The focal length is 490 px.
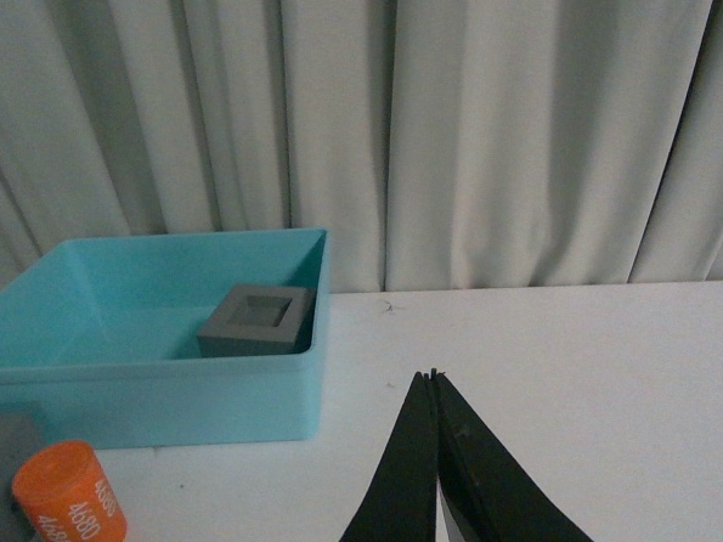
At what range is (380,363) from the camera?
51.3 centimetres

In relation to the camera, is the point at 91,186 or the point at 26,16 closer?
the point at 26,16

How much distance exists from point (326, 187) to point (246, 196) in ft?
0.304

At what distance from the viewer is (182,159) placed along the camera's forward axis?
1.756 ft

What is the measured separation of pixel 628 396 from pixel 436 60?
375 mm

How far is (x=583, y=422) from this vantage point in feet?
1.421

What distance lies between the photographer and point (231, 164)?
0.538m

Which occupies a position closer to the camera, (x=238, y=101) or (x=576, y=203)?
(x=238, y=101)

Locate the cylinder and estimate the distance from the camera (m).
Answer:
(71, 503), 0.309 m

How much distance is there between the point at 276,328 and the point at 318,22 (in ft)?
0.954

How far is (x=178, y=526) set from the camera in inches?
14.32

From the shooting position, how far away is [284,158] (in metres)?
0.544

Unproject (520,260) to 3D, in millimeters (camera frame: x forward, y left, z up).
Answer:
(618, -205, 13)

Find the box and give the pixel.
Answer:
[165,396]

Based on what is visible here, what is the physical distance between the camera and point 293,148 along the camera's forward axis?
1.718 ft

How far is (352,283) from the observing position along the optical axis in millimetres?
631

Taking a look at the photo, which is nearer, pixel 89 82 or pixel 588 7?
pixel 588 7

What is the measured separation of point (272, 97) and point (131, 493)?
38.9 centimetres

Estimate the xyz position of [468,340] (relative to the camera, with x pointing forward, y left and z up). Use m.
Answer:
(0.540, -0.120, -0.078)
